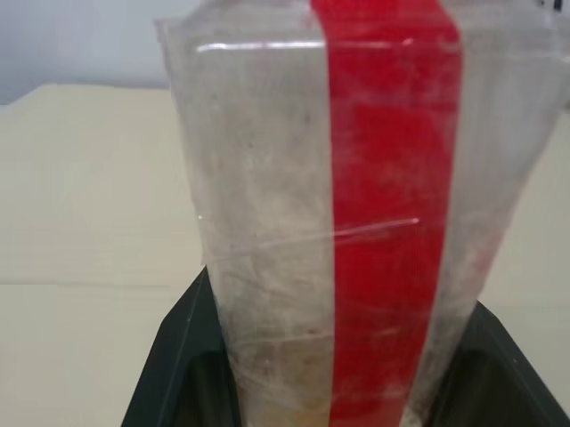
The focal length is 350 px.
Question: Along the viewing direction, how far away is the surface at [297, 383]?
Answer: Somewhere near 6 cm.

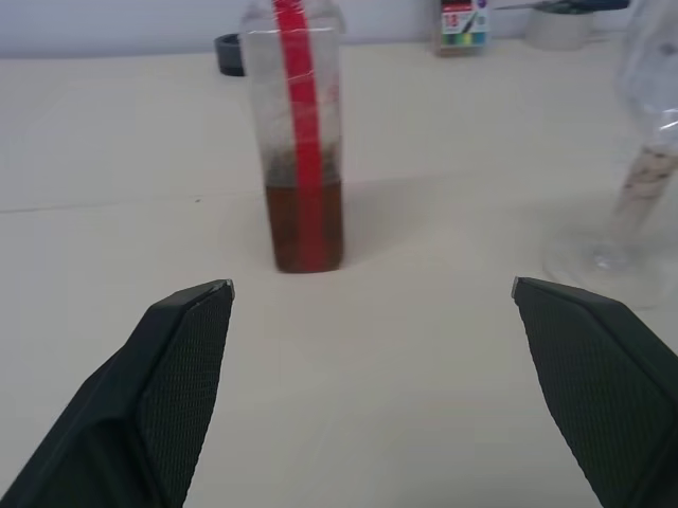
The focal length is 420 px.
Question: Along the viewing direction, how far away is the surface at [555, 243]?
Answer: Somewhere near 26 cm.

